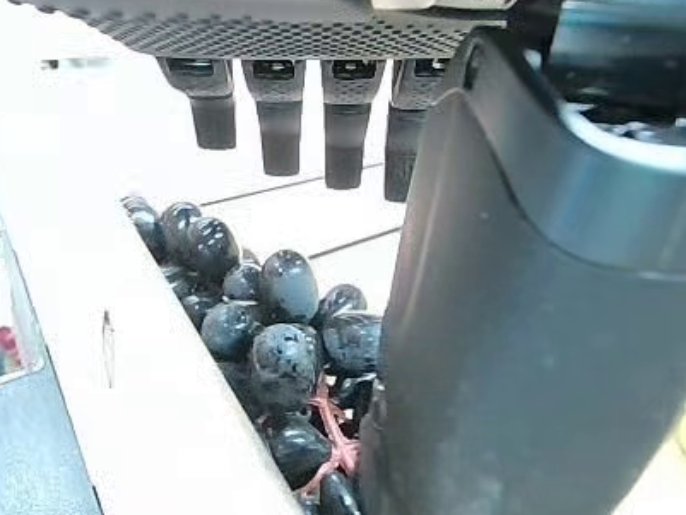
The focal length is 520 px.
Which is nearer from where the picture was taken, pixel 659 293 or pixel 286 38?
pixel 659 293

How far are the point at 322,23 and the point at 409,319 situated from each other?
4.1 centimetres

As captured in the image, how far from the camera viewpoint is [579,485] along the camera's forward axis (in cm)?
6.8

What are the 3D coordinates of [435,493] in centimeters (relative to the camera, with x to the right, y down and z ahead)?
(1.3, 3.3, 7.8)

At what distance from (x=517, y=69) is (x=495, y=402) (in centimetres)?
3.7

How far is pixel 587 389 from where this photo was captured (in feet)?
0.192

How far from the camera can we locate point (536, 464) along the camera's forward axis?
0.066 meters

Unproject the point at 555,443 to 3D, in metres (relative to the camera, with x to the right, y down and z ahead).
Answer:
(0.024, 0.021, 0.064)

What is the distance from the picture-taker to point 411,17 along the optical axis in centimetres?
7.2

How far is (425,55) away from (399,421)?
0.202 ft

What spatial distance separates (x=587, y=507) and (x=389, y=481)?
2.8 centimetres

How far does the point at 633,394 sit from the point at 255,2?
0.193 feet

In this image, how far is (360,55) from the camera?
0.291 feet

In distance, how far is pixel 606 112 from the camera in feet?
0.181

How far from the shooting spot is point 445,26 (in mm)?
75

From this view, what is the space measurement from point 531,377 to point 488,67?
34mm

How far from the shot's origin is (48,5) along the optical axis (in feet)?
0.199

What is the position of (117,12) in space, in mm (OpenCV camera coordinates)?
(-28, -31, 62)

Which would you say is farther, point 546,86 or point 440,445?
point 440,445

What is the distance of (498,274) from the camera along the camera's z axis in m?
0.056
